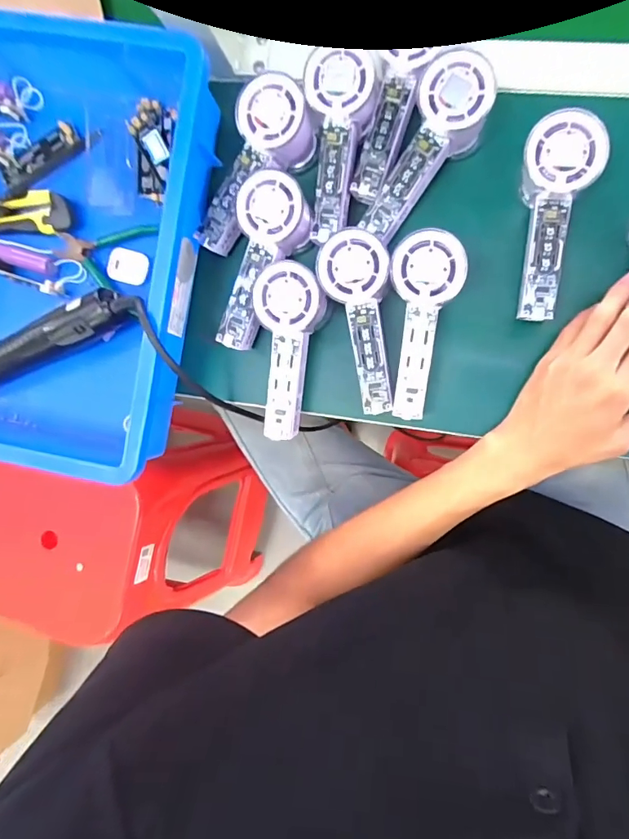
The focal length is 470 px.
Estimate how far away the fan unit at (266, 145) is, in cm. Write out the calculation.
Opposite edges: (280, 73), (227, 256)
Physical span ≈ 17.0 cm
Span in the image = √((280 - 227)² + (256 - 73)²) = 191 px
Distance = focal length · physical span / span in the image = 470 · 17.0 / 191 = 41.8 cm
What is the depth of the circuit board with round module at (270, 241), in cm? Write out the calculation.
Opposite edges: (277, 169), (250, 349)
Physical span ≈ 15.7 cm
Span in the image = √((277 - 250)² + (349 - 169)²) = 182 px
Distance = focal length · physical span / span in the image = 470 · 15.7 / 182 = 40.5 cm
